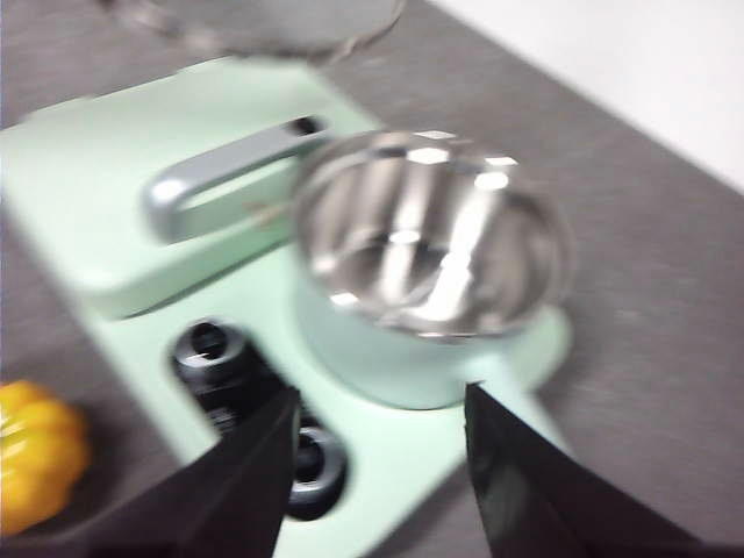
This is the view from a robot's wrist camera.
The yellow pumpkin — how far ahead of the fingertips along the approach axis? 12.0 cm.
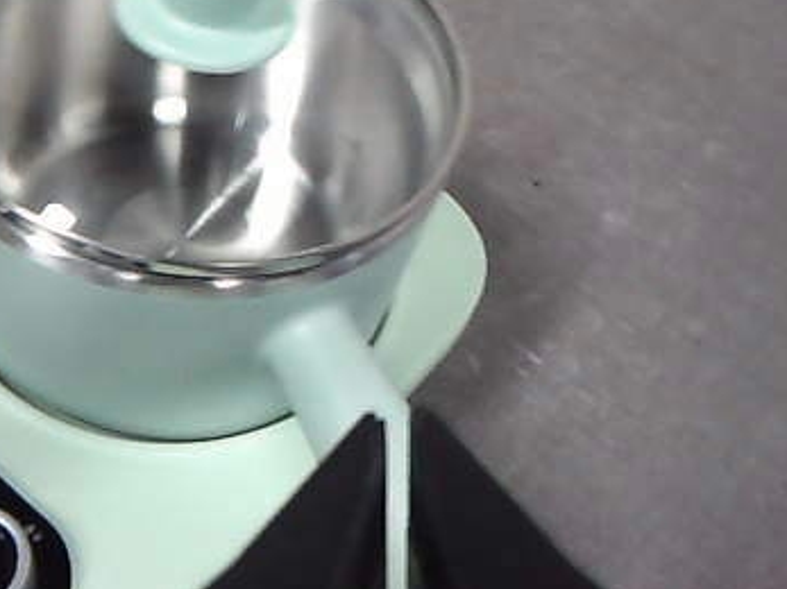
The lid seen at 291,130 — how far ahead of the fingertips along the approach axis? 22.1 cm.
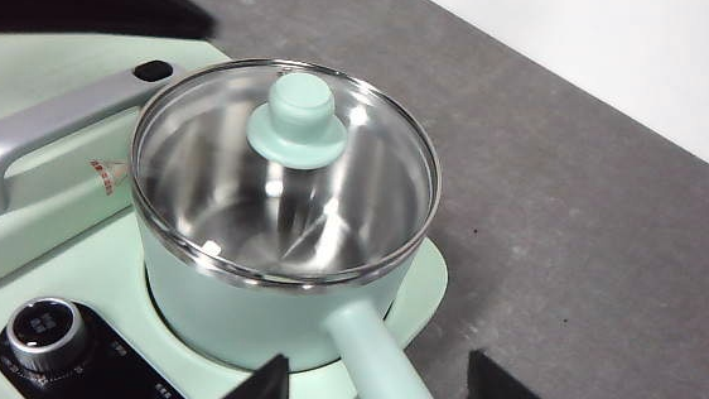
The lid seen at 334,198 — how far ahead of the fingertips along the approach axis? 21.2 cm.
